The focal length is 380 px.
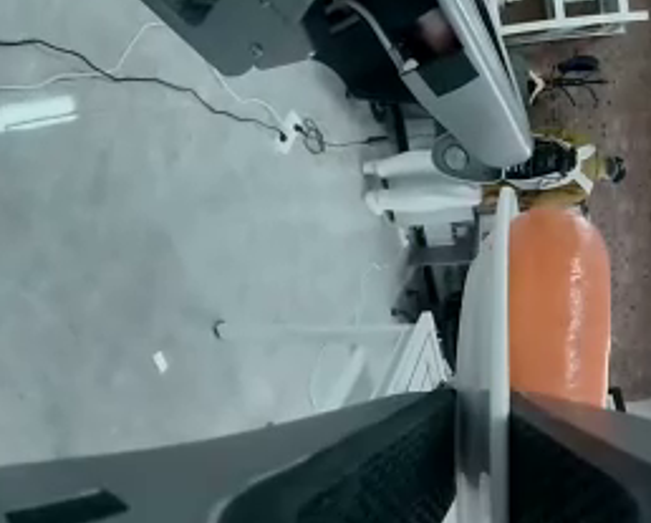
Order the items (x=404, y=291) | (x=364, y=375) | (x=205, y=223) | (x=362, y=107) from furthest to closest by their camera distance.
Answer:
1. (x=404, y=291)
2. (x=362, y=107)
3. (x=205, y=223)
4. (x=364, y=375)

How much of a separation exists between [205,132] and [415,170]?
1.42 meters

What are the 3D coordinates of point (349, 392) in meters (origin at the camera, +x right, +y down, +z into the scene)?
(0.055, 0.366, 1.083)

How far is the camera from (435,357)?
3.678ft

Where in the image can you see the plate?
[480,400]

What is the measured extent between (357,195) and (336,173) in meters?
0.29

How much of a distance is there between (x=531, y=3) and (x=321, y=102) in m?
1.68

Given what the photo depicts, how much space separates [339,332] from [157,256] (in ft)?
2.05

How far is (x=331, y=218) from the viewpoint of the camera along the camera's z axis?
2.24m

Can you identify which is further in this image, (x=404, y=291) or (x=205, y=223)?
(x=404, y=291)

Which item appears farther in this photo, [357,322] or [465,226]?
[465,226]

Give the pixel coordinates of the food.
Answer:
(551, 299)

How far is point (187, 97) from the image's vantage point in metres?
1.36

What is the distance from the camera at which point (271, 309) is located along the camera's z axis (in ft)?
5.75

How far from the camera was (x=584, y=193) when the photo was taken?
1836 mm

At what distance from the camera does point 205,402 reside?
1402mm

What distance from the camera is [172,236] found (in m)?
1.33

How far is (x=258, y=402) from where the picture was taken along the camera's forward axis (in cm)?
163.1

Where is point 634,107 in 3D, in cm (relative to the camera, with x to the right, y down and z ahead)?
(238.2, -121.7, 218.1)
